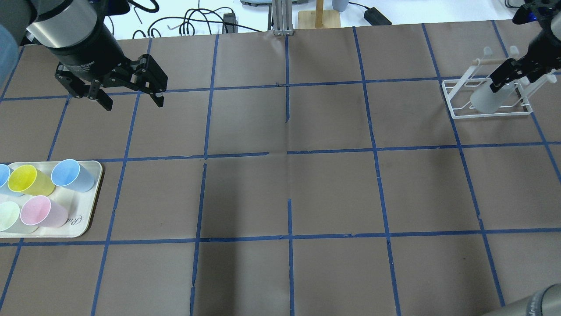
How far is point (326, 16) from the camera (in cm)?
117.9
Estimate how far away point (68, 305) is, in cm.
74.6
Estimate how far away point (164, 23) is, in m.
1.23
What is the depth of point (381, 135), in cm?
89.1
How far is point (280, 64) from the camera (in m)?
1.02
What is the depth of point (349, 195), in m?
0.82
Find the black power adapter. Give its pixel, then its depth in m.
(373, 16), 1.164 m
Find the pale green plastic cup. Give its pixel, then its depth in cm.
(10, 217), 80.2 cm
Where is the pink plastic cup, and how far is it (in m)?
(40, 211), 0.809 m
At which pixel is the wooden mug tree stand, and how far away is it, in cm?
(319, 18), 114.1 cm
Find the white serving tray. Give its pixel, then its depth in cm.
(79, 207), 84.4 cm
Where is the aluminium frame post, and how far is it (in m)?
(282, 9), 0.972 m
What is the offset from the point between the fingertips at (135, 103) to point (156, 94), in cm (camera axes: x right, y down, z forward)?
5.0, -0.9, -3.2
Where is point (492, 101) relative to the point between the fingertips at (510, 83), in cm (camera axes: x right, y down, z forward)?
0.7, 2.7, 7.2
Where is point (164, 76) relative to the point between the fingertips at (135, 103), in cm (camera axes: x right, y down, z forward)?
7.0, -3.4, -5.1
